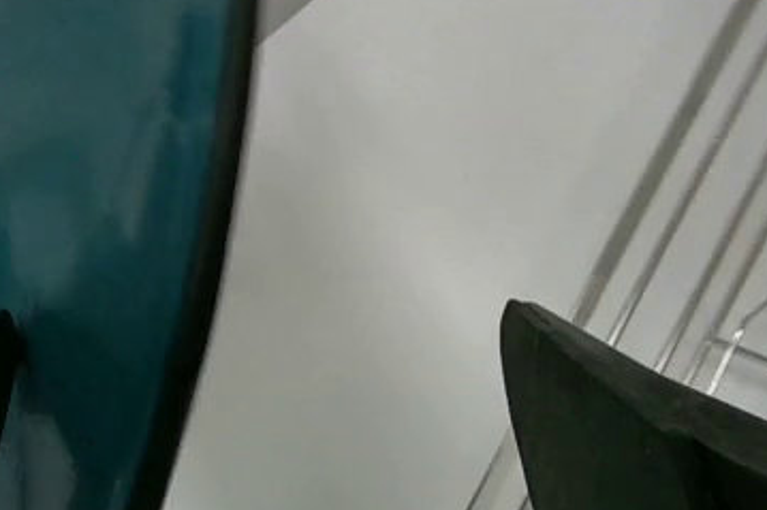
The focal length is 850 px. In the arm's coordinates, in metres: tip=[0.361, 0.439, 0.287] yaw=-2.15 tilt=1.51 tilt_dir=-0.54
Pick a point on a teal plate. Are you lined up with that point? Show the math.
Teal plate: at (7, 122)
Where the gripper would land if lowered vertically: (258, 322)
Gap right in the picture ≈ -0.024 m
Gap up in the picture ≈ 0.025 m
Picture right, in the arm's axes = (cos(yaw), sin(yaw)) = (cos(-2.15), sin(-2.15)) = (-0.547, -0.837)
Picture up, in the arm's axes = (-sin(yaw), cos(yaw)) = (0.837, -0.547)
Move = gap right × picture right + gap up × picture up = -0.024 × (-0.547, -0.837) + 0.025 × (0.837, -0.547) = (0.034, 0.006) m
Goal = tip + move = (0.361, 0.439) + (0.034, 0.006) = (0.395, 0.445) m
Distance to move = √(0.034² + 0.006²) = 0.035 m
Lined up (within 0.02 m)? 0.035 ≥ 0.02, so no
